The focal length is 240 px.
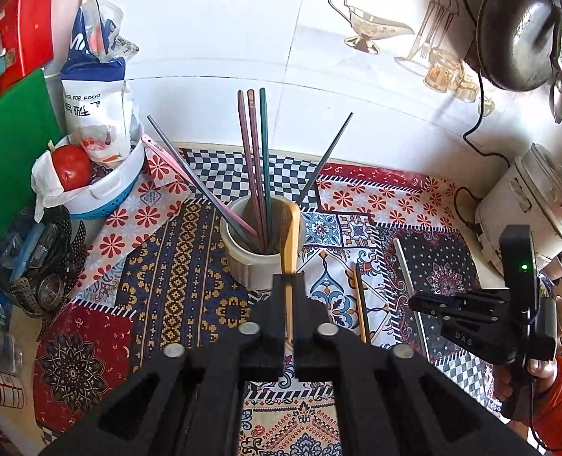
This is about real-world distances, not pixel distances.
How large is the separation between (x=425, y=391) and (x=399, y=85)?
394mm

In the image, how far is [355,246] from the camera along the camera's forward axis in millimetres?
369

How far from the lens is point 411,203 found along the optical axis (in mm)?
460

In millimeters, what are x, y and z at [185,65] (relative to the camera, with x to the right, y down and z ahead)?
(-142, -235, 275)

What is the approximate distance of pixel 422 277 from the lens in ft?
1.168

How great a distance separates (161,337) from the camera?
246 mm

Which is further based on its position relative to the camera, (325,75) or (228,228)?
(325,75)

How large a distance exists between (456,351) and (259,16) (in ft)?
1.897

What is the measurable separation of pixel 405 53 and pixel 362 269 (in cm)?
33.9

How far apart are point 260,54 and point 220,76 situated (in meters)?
0.069

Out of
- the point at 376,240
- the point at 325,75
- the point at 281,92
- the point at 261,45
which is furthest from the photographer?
the point at 376,240

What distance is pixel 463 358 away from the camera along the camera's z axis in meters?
0.272

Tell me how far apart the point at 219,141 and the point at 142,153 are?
5.41 inches

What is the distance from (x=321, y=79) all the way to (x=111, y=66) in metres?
0.283

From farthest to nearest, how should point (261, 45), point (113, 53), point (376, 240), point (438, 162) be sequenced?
1. point (438, 162)
2. point (376, 240)
3. point (261, 45)
4. point (113, 53)

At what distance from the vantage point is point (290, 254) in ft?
0.415

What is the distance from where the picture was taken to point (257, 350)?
72 mm

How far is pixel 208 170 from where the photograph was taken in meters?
0.413

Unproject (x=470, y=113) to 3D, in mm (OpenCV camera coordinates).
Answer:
(353, -213, 311)

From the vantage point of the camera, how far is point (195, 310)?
0.275 meters

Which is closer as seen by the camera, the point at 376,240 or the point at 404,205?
the point at 376,240

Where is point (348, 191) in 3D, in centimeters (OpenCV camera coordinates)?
(12.7, -6.8, 44.0)

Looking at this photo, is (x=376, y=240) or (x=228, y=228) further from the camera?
(x=376, y=240)
